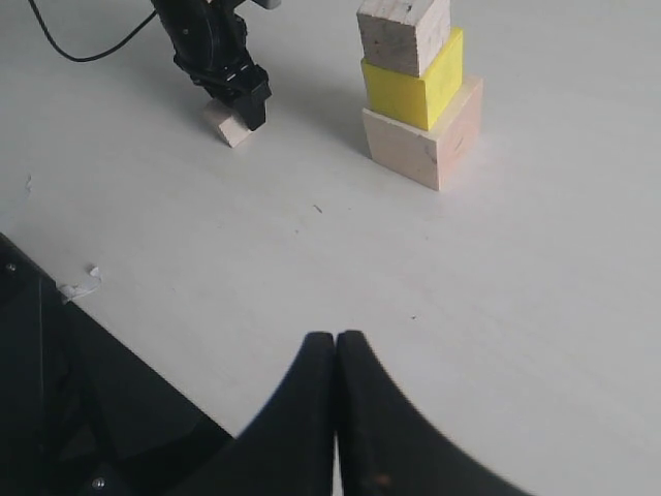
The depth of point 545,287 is 0.430 meters.
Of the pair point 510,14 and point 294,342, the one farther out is point 510,14.
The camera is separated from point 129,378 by 0.480 meters.
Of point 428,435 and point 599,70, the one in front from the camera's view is point 428,435.
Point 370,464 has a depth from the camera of 0.067 meters.
